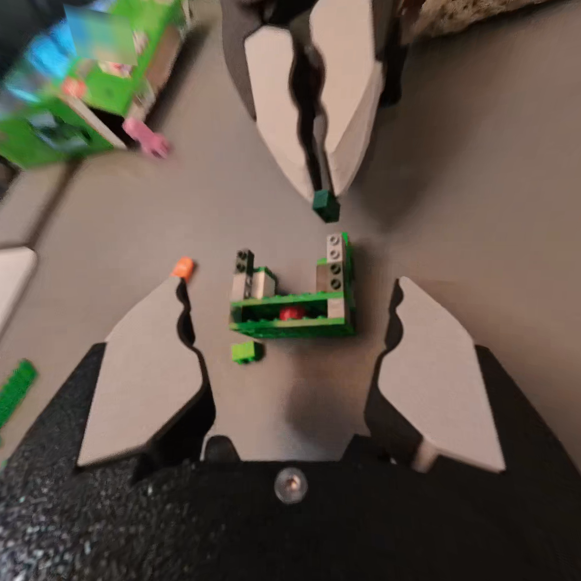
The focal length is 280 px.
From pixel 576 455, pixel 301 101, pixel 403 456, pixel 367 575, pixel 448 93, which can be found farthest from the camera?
pixel 448 93

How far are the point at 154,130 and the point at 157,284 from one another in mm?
229

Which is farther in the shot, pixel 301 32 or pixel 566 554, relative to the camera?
pixel 301 32

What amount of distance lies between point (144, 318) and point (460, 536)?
0.10 metres

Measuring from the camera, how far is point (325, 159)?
13.3 centimetres

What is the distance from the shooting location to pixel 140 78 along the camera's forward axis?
32.3 centimetres

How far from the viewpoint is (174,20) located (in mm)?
360

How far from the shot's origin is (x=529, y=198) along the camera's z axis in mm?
148

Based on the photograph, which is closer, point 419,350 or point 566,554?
point 566,554

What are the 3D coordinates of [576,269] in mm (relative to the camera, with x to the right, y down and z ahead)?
(132, -9, 129)

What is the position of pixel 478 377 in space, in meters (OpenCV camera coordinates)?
(0.051, 0.024, 0.075)

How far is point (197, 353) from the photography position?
0.08 metres

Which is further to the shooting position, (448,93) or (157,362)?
(448,93)

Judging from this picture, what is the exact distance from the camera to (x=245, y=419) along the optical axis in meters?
0.16

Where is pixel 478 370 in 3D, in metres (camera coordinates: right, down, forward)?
(0.052, 0.023, 0.077)

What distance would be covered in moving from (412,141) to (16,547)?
242 mm

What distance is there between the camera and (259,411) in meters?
0.16

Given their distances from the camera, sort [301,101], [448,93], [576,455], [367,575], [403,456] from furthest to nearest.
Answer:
[448,93]
[301,101]
[576,455]
[403,456]
[367,575]

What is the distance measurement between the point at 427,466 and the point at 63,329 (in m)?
0.32

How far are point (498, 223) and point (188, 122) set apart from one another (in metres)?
0.33

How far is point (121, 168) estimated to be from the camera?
1.130ft

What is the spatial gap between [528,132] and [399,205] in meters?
0.08

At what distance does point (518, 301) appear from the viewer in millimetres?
133
